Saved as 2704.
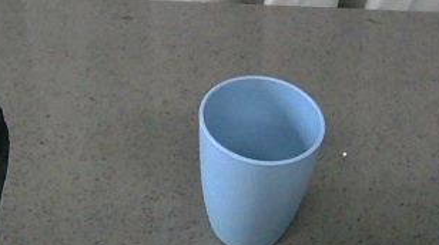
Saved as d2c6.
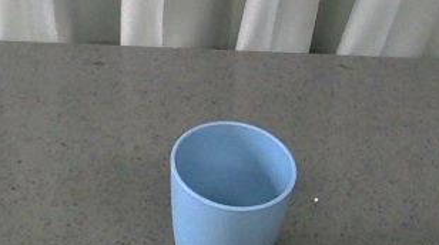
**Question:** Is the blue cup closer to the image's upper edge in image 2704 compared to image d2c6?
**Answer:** Yes.

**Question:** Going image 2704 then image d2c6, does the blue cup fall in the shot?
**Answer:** Yes.

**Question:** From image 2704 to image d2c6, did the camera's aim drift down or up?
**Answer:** Up.

